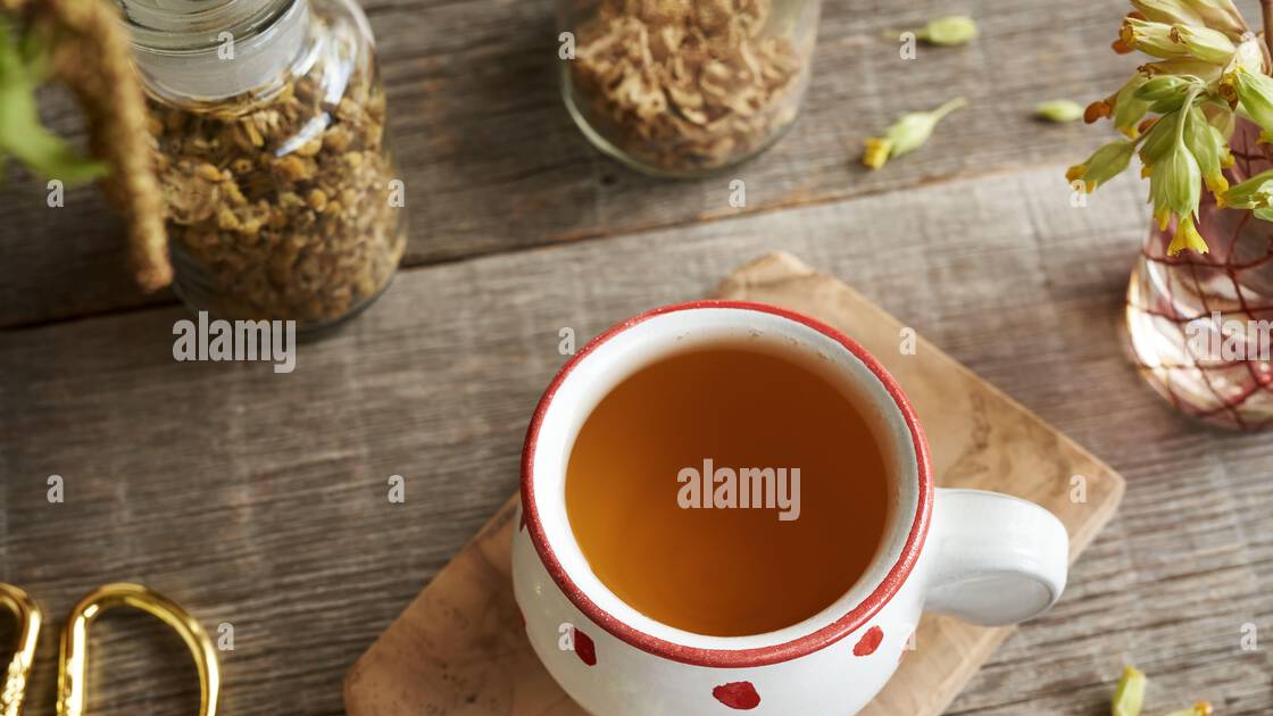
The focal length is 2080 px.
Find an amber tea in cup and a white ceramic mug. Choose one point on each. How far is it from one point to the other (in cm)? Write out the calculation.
Amber tea in cup: pixel (727, 491), depth ≈ 45.2 cm
White ceramic mug: pixel (801, 655), depth ≈ 41.8 cm
Gap across the image ≈ 3.7 cm
Depth gap = 45.2 − 41.8 = 3.4 cm
Straight-line distance = √(gap across the image² + depth gap²) = √(3.7² + 3.4²) = 5.0 cm
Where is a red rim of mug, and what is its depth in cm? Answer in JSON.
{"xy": [757, 650], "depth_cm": 41.6}
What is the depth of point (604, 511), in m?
0.449
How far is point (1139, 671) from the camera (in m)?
0.524
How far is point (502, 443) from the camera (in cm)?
54.1
